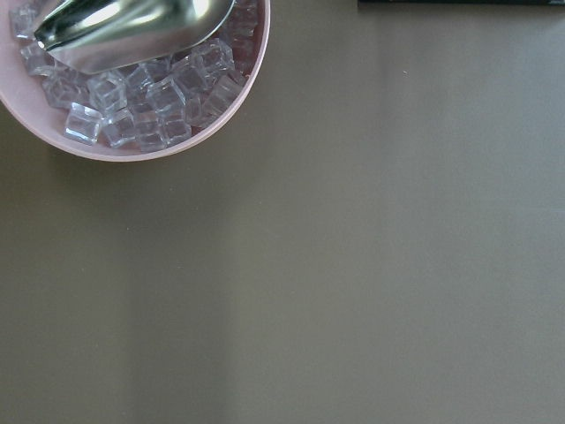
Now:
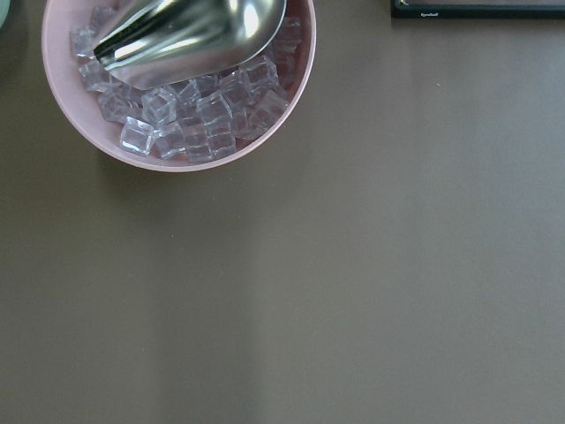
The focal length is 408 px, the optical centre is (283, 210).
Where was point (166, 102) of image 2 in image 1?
[115, 87]
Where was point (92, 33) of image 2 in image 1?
[32, 12]
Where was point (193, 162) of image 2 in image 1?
[145, 151]
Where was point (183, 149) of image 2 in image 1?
[133, 138]
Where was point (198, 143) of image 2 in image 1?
[150, 131]
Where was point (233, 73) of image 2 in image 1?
[187, 57]
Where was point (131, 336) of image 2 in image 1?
[85, 334]
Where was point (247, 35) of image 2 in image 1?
[197, 16]
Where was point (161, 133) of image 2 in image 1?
[110, 120]
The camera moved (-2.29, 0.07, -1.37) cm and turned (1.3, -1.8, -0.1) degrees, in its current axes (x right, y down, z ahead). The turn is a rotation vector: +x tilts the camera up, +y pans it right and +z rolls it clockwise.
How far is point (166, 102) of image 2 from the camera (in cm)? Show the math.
Same point in image 1: (115, 87)
Lens distortion: small
Corrected for the turn = (115, 87) rotated by (-1.3, 1.8, 0.1) degrees = (131, 98)
Parallax in x = 131 - 166 = -35 px
Pixels from centre = 131 - 283 = -152 px
Depth = (focal length * move right - pixels from centre * move ahead) / parallax = (408 * (-2.29) - (-152) * (-1.37)) / (-35) = (-934.32 - 208.24) / (-35) = -1142.56 / (-35) = 32.6 cm
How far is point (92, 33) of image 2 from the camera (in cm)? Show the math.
Same point in image 1: (32, 12)
Lens distortion: small
Corrected for the turn = (32, 12) rotated by (-1.3, 1.8, 0.1) degrees = (52, 26)
Parallax in x = 52 - 92 = -40 px
Pixels from centre = 52 - 283 = -231 px
Depth = (focal length * move right - pixels from centre * move ahead) / parallax = (408 * (-2.29) - (-231) * (-1.37)) / (-40) = (-934.32 - 316.47) / (-40) = -1250.79 / (-40) = 31.3 cm
